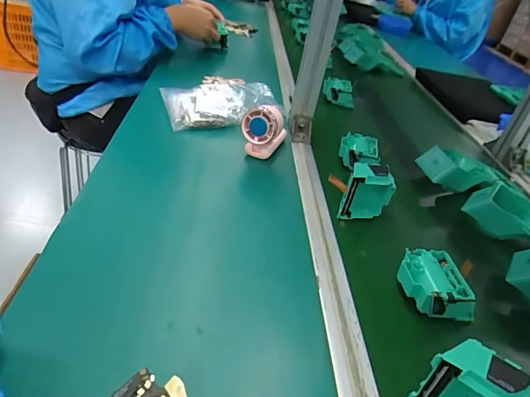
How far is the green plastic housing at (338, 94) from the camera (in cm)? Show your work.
Endpoints: (338, 78), (338, 105)
True span ≈ 6.7 cm
Apparent span = 105 − 78 = 27 px
Focal length ≈ 400 px
Depth = focal length × true span / apparent span = 400 × 6.7 / 27 = 99.3 cm
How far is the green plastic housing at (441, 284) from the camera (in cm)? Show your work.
Endpoints: (400, 284), (468, 285)
True span ≈ 8.0 cm
Apparent span = √((468 − 400)² + (285 − 284)²) = 68 px
Depth = focal length × true span / apparent span = 400 × 8.0 / 68 = 47.1 cm
